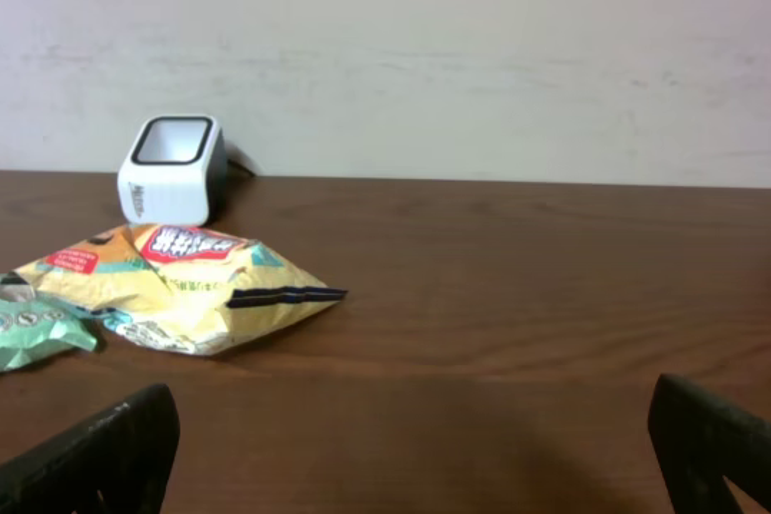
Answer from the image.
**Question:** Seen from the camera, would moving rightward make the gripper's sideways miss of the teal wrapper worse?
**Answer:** Yes

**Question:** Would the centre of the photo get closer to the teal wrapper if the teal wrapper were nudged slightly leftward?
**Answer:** No

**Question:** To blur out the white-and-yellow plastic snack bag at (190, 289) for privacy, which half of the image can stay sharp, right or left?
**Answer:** Right

